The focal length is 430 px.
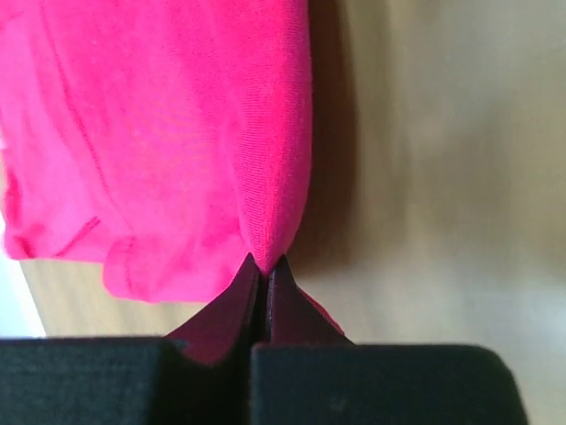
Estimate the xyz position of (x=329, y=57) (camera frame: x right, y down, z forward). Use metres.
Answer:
(0.018, -0.059, 0.164)

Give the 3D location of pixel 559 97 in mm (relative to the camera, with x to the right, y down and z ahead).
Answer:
(79, -33, 121)

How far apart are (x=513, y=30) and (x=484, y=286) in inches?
3.32

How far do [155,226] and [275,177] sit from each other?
0.133m

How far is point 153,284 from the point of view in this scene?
253mm

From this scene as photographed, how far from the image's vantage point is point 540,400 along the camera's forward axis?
0.494 feet

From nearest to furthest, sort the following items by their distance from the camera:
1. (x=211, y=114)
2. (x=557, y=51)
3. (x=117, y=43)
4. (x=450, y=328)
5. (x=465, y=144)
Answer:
(x=557, y=51)
(x=465, y=144)
(x=450, y=328)
(x=211, y=114)
(x=117, y=43)

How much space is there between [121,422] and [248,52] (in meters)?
0.148

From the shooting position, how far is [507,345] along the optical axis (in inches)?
6.01

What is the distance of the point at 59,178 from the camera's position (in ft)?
1.037

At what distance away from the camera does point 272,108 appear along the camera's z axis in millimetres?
148

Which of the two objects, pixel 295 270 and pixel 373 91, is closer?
pixel 373 91

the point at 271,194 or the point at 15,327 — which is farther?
the point at 15,327

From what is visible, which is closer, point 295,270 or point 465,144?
point 465,144

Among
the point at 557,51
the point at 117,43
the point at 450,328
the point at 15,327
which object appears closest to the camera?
the point at 557,51

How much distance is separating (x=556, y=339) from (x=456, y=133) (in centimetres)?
7.6

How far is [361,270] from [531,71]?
9.8 cm

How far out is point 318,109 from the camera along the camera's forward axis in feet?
0.572

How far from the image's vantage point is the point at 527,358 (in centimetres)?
14.9

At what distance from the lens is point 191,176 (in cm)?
21.7

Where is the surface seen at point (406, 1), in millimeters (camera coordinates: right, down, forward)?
(41, -70, 140)

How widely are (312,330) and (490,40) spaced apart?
0.104 metres

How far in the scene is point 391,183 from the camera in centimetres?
16.3
